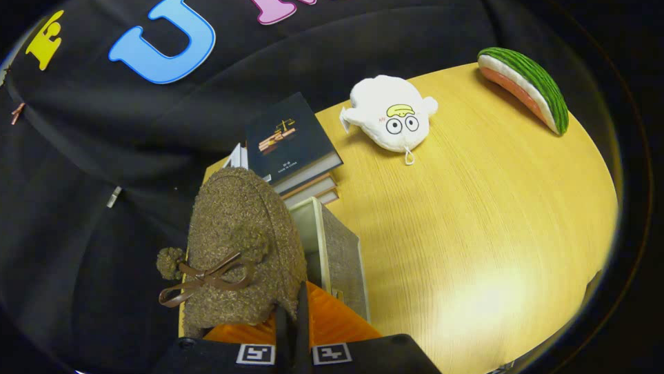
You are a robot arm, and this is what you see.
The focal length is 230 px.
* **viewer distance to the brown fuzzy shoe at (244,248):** 11.5 cm
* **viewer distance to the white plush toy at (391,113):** 38.5 cm
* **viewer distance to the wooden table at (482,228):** 29.9 cm
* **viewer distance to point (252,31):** 46.5 cm
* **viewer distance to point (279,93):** 65.9 cm
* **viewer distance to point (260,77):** 59.8 cm
